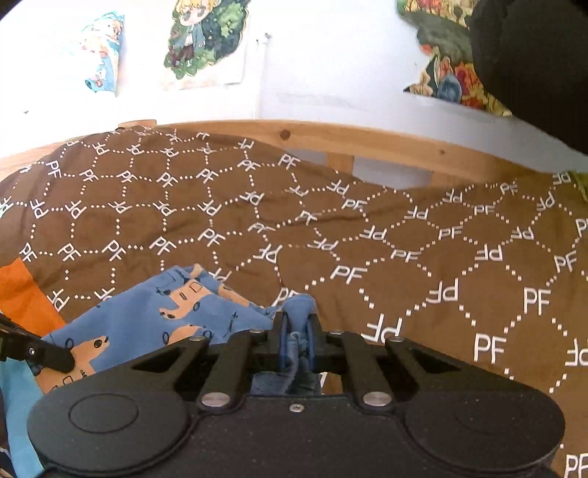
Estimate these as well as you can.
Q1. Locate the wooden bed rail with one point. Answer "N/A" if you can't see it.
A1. [367, 143]

